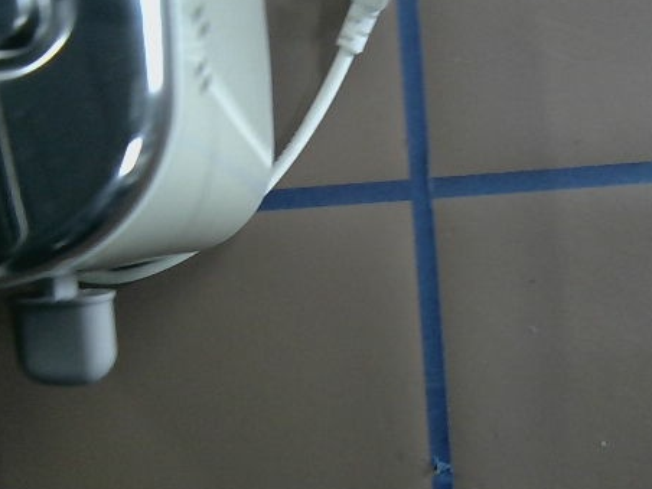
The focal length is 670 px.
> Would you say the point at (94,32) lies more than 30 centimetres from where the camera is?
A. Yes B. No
B
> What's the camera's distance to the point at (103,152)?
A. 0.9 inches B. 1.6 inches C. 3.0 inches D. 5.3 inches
D
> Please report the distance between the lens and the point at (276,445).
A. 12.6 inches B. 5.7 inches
A
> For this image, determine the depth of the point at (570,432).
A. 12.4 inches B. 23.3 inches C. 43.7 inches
A
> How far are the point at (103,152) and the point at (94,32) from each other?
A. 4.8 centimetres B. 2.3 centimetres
B
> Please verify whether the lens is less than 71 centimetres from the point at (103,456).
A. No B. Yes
B
